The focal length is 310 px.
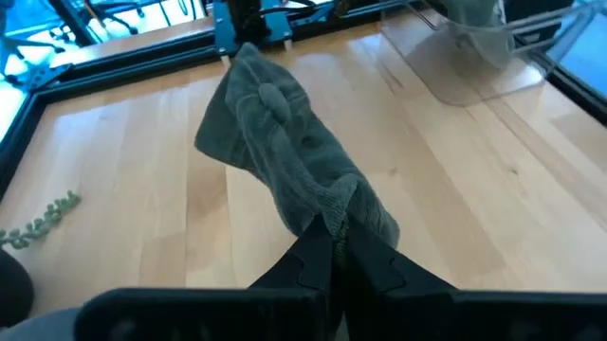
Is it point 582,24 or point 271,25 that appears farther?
point 271,25

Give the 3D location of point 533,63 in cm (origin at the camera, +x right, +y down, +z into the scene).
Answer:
(29.7, -14.4, 39.8)

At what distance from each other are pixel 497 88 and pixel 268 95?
37.1 cm

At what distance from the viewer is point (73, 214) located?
356 millimetres

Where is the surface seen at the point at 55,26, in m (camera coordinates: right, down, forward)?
(-2.112, -1.243, 2.560)

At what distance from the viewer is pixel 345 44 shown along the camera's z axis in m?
0.50

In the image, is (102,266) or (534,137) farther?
(534,137)

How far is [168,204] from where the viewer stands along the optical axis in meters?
0.35

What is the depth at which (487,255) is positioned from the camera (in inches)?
10.51

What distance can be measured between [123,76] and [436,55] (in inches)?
19.35

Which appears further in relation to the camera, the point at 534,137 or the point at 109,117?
the point at 109,117

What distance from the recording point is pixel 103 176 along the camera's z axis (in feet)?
1.27

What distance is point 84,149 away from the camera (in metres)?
0.42

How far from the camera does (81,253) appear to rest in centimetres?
32.2

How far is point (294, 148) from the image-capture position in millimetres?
122

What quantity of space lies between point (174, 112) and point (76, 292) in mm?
257

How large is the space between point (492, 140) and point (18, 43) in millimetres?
3312
